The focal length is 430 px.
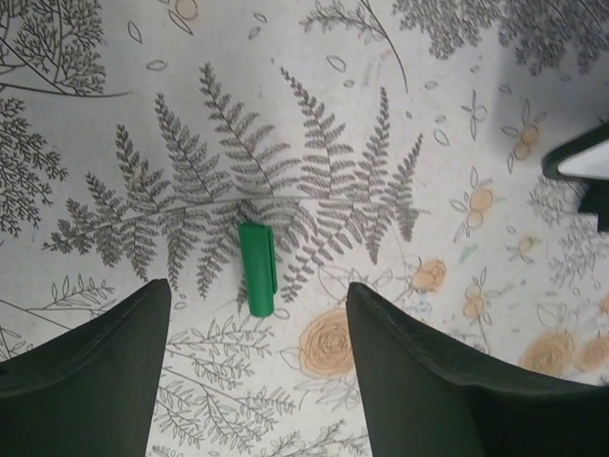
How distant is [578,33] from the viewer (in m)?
0.20

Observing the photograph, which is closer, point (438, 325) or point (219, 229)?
point (219, 229)

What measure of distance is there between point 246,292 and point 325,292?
0.04m

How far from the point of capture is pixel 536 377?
7.9 cm

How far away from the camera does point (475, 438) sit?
0.207 ft

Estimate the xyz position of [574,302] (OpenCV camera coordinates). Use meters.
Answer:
(0.157, 0.043, 0.264)

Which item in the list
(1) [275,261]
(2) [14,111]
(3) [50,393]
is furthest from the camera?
(1) [275,261]

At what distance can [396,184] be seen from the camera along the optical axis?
0.20m

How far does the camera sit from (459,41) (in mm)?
181

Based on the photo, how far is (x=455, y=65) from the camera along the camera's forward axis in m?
0.18

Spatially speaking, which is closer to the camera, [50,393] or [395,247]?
[50,393]

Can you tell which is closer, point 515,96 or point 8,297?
point 8,297

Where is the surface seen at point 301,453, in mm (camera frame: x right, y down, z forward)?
(-2, 123, 232)

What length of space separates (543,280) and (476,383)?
0.686ft

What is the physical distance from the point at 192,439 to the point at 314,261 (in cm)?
10.7

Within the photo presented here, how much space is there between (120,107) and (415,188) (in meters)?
0.13

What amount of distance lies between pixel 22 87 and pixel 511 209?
0.712ft

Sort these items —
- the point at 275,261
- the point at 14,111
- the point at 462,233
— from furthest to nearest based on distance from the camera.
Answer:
the point at 462,233 → the point at 275,261 → the point at 14,111

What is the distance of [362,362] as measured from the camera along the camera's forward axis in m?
0.13

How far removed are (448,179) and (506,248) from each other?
57 millimetres

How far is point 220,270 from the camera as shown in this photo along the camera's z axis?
0.18 metres

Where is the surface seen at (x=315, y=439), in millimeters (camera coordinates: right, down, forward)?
(5, 114, 232)

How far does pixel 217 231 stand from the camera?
0.17m
